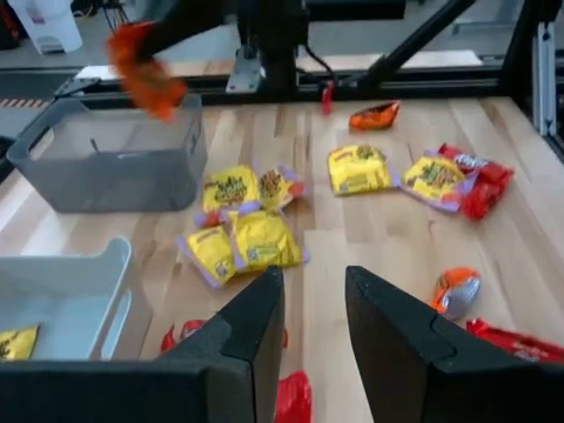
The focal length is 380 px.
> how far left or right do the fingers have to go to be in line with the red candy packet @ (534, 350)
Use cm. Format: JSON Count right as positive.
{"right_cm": 17.8}
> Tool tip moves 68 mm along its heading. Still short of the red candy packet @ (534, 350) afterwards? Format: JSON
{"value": true}
